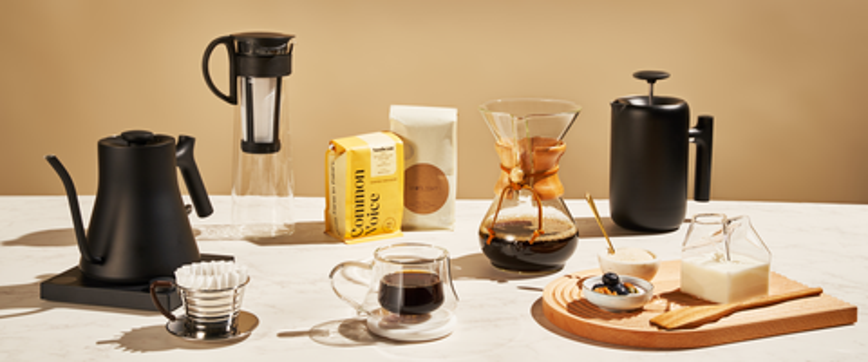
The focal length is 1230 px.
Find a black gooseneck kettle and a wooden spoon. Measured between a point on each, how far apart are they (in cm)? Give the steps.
Black gooseneck kettle: pixel (138, 209), depth ≈ 143.0 cm
Wooden spoon: pixel (722, 310), depth ≈ 137.1 cm
Difference across the image ≈ 67.6 cm
Depth difference = 143.0 - 137.1 = 5.9 cm
Distance = √(difference across the image² + depth difference²) = √(67.6² + 5.9²) = 67.9 cm
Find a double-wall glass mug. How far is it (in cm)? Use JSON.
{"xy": [402, 292], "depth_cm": 134.2}
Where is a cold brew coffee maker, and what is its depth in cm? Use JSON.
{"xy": [259, 131], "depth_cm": 169.0}
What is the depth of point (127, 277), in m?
1.435
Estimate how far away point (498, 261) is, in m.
1.560
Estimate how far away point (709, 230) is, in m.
1.458
